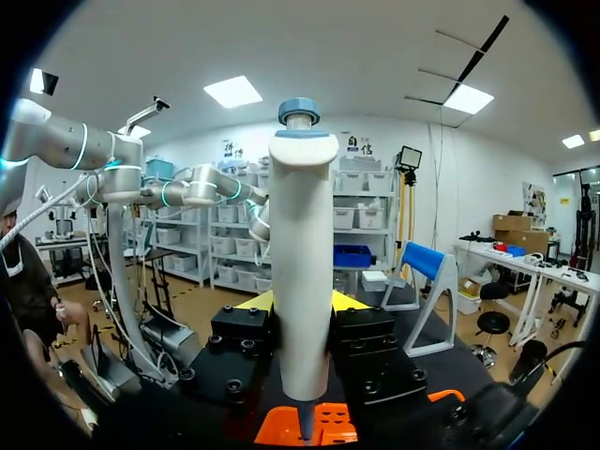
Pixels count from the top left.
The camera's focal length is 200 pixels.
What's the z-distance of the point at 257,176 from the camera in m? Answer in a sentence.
I'd say 2.39 meters.
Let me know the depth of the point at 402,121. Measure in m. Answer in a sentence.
The depth is 2.51 meters.
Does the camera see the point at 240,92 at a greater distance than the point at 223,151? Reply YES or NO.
NO.
